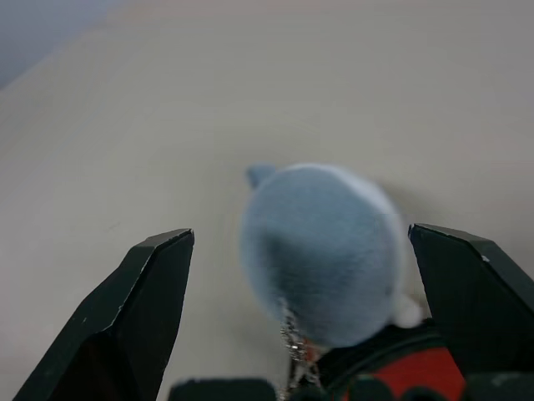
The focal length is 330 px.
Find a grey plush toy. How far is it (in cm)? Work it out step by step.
Pixel: (323, 233)
Endpoints: (312, 163), (341, 346)
Span in the image = sqrt((341 - 312)**2 + (346 - 163)**2) = 185 px
Actual span ~ 7.0 cm
Distance from the camera = focal length * actual span / span in the image = 330 * 7.0 / 185 = 12.5 cm
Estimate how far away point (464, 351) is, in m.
0.077
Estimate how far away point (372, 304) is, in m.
0.119
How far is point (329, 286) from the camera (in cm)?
12.2
